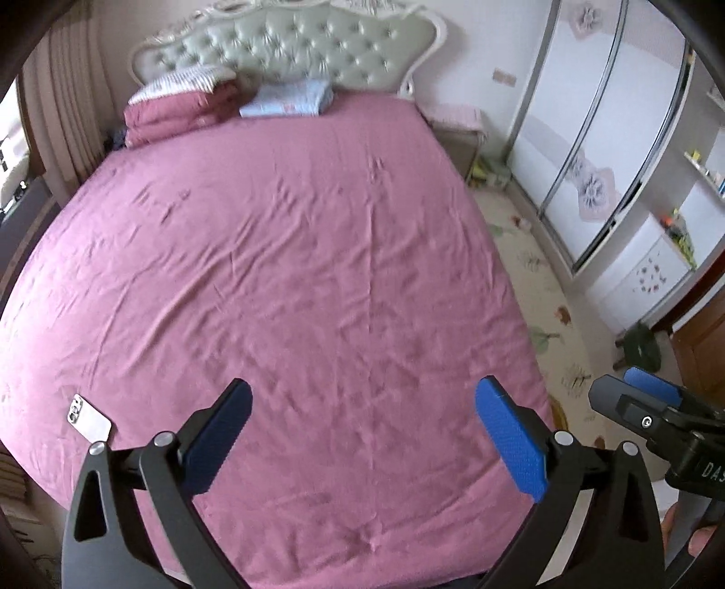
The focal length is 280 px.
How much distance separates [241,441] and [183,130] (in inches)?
59.05

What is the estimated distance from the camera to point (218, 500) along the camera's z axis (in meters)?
0.309

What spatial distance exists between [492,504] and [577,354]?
1212 millimetres

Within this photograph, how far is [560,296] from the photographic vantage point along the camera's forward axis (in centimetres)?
133.6

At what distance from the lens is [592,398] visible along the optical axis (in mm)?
99

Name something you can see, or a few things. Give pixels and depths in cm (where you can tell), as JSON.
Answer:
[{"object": "folded pink quilt", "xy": [172, 113], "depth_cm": 92.1}, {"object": "bed", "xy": [317, 254], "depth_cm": 61.0}, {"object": "white phone", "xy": [89, 419]}, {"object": "folded blue blanket", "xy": [286, 100], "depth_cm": 115.2}, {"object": "wardrobe", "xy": [603, 136]}]

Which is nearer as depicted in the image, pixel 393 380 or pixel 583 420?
pixel 393 380

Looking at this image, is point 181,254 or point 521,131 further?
point 521,131

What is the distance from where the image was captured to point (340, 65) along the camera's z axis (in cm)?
122.6

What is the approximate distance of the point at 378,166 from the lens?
86.0 cm

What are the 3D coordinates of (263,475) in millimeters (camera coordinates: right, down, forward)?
(-154, 267, 348)

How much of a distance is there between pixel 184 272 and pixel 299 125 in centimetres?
89.0

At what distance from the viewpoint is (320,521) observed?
0.315 meters

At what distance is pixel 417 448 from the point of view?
396 mm

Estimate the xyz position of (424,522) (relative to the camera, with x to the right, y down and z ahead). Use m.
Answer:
(0.094, 0.339, 0.322)

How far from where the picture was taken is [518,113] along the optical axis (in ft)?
4.973

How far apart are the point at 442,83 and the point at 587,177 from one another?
1128 mm
